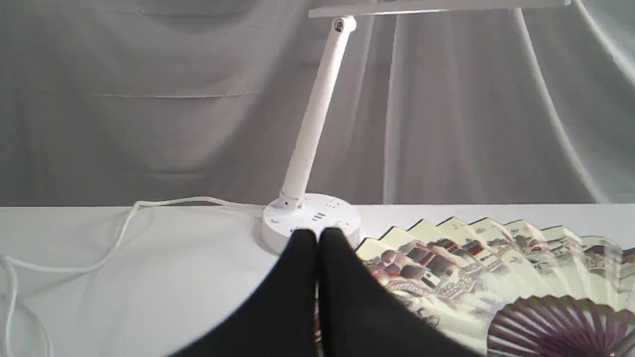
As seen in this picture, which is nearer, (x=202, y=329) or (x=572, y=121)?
(x=202, y=329)

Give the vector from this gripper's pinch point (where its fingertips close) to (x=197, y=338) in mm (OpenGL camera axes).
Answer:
(-120, -163, -343)

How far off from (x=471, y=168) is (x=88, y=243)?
1.293 meters

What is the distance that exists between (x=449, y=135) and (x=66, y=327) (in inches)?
51.66

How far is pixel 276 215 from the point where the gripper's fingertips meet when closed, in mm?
548

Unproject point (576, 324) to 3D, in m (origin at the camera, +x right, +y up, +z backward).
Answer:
(0.298, -0.194, -0.507)

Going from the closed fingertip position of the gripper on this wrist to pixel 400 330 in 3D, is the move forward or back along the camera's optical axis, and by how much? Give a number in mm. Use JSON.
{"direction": "back", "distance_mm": 53}

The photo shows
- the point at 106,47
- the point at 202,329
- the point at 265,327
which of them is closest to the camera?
the point at 265,327

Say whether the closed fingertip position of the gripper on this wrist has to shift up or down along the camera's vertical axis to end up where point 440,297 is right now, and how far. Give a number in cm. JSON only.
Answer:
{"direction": "down", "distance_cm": 14.5}

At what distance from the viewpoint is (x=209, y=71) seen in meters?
1.455

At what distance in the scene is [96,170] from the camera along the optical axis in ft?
5.070

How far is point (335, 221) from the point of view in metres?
0.656

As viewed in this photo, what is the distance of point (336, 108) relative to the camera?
1.461m

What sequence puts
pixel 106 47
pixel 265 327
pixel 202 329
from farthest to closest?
pixel 106 47, pixel 202 329, pixel 265 327

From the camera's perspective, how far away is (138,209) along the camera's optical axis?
0.725m

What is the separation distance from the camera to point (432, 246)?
0.645 metres

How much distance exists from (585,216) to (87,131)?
56.01 inches

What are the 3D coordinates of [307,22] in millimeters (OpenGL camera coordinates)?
(-16, 419, -1441)

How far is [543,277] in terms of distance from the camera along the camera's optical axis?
1.933ft

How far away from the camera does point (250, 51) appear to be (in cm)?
144.8

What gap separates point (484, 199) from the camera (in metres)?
1.618

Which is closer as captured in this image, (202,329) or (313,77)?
(202,329)

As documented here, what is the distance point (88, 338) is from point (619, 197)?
180.7cm

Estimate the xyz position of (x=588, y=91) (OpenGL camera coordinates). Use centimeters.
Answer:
(93.4, 20.6, -152.3)

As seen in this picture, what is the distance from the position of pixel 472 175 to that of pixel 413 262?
1.072m

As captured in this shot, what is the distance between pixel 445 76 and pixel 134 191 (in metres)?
1.137
